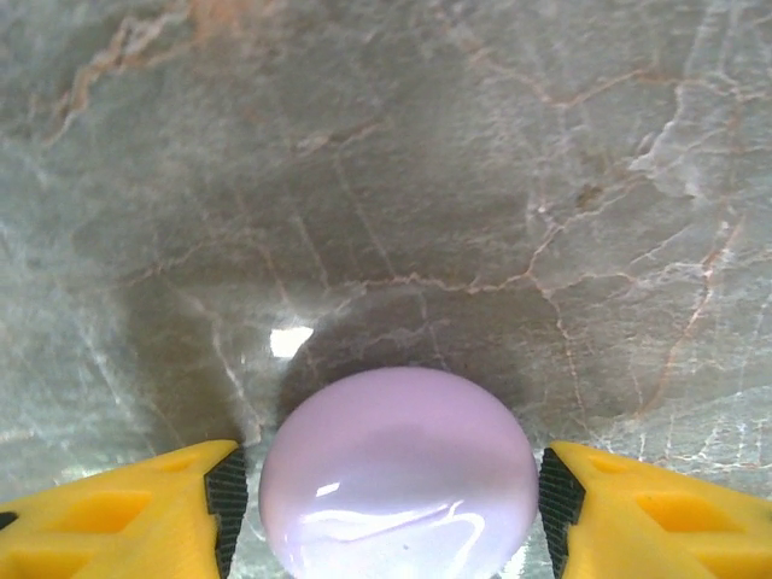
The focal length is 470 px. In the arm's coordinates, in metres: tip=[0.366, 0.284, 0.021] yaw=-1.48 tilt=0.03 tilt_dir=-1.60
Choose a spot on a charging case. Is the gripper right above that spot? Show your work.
Charging case: pixel (398, 477)
Going straight down, the gripper lands at: (392, 462)
Gap right in the picture ~ 0.000 m
Gap up in the picture ~ 0.015 m (measured in the arm's xy plane; from this camera angle, the point appears below the landing spot)
Picture right, in the arm's axes = (cos(yaw), sin(yaw)) = (cos(-1.48), sin(-1.48)) = (0.091, -0.996)
Picture up, in the arm's axes = (-sin(yaw), cos(yaw)) = (0.996, 0.091)
Move = gap right * picture right + gap up * picture up = 0.000 * (0.091, -0.996) + 0.015 * (0.996, 0.091) = (0.015, 0.001) m
New position = tip + move = (0.366, 0.284) + (0.015, 0.001) = (0.381, 0.285) m
Distance to move = sqrt(0.015**2 + 0.001**2) = 0.015 m
Lined up (within 0.02 m)? 0.015 < 0.02, so yes
